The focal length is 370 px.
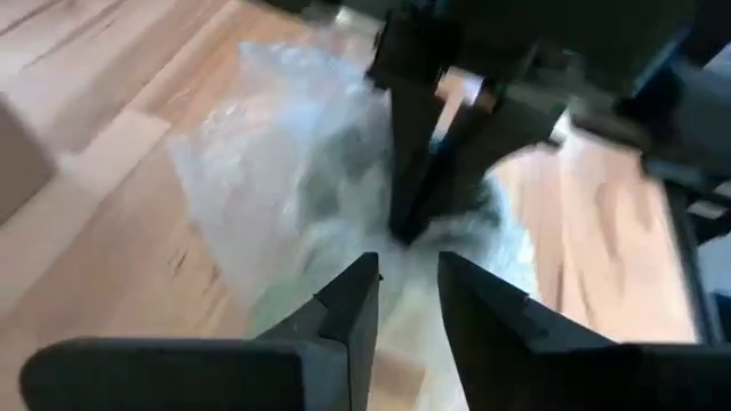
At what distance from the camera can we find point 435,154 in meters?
0.171

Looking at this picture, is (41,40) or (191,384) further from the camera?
(41,40)

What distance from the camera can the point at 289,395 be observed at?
37 millimetres

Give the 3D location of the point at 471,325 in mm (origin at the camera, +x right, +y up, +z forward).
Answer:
(22, -25, 78)

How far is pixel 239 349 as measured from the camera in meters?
0.036

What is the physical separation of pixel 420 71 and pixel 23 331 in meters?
0.243

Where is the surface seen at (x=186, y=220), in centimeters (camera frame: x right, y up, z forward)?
(-11.8, -0.7, 24.0)

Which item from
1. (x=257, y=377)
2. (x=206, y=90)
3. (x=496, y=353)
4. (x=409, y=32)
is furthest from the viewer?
(x=206, y=90)

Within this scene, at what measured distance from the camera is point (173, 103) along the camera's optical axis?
289 mm

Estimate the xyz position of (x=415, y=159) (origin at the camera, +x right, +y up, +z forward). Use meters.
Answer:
(0.021, 0.023, 0.168)

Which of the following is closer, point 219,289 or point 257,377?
point 257,377

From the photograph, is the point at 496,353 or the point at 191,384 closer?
the point at 191,384

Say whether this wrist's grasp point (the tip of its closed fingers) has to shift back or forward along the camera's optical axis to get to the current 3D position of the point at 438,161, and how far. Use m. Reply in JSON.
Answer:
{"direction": "forward", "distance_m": 0.061}

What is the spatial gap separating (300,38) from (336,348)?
366 millimetres

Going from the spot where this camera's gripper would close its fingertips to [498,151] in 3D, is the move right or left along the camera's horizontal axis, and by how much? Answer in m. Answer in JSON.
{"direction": "right", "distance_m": 0.045}

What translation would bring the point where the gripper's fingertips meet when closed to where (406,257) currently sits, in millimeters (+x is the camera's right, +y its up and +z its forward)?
(12, -9, 106)

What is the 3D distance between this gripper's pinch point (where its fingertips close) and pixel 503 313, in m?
0.044

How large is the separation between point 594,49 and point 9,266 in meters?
0.298

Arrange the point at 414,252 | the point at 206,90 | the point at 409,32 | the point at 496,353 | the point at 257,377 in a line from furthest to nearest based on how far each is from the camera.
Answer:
the point at 206,90, the point at 414,252, the point at 409,32, the point at 496,353, the point at 257,377

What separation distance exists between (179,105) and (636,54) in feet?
0.967

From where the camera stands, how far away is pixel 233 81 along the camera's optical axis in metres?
0.310

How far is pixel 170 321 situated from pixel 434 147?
0.174m

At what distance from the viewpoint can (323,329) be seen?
0.063 meters

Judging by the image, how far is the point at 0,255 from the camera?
21.3 centimetres

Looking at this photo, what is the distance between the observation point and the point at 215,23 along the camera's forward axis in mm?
350

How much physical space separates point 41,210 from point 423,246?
0.780 feet

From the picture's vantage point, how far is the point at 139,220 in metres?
0.235
